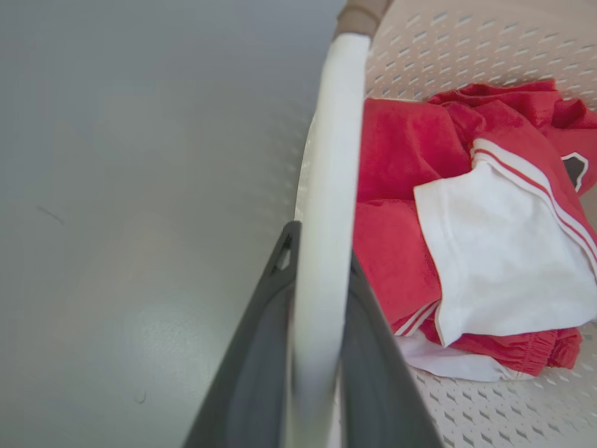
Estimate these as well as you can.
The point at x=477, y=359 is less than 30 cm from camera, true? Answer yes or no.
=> yes
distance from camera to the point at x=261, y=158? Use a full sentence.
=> Looking through the camera, the point at x=261, y=158 is about 21.0 cm away.
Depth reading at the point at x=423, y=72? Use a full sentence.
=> The point at x=423, y=72 appears at a camera distance of 17.4 cm.
